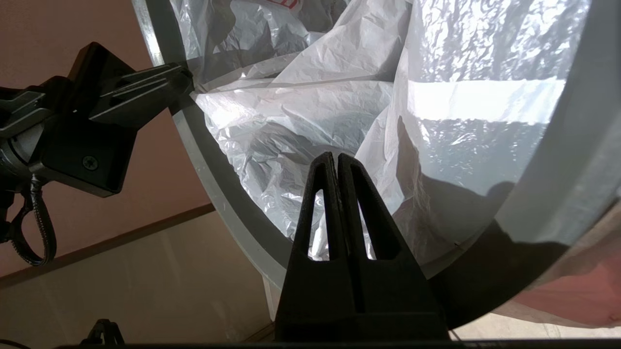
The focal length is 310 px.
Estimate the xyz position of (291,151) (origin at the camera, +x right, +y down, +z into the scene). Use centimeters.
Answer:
(-1.3, -1.5, 21.4)

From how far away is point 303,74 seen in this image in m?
0.214

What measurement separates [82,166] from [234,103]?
0.111m

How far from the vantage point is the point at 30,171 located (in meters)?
0.199

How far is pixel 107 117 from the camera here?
0.690ft

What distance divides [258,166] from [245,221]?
0.132ft

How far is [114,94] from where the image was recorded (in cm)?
20.8

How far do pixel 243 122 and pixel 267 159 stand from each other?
1.27 inches

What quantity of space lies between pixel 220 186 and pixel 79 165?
0.307ft

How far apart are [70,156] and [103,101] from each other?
0.139 feet

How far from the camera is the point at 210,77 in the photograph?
22.6 cm

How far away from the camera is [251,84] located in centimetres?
22.1

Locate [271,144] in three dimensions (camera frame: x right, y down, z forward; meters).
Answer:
(-0.027, -0.021, 0.220)

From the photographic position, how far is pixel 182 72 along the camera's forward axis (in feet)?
0.693

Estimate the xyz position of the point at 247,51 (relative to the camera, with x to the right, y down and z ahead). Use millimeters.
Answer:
(-47, -92, 233)

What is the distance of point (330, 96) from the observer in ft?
0.668

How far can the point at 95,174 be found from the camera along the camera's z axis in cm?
21.6

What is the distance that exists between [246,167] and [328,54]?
96 mm
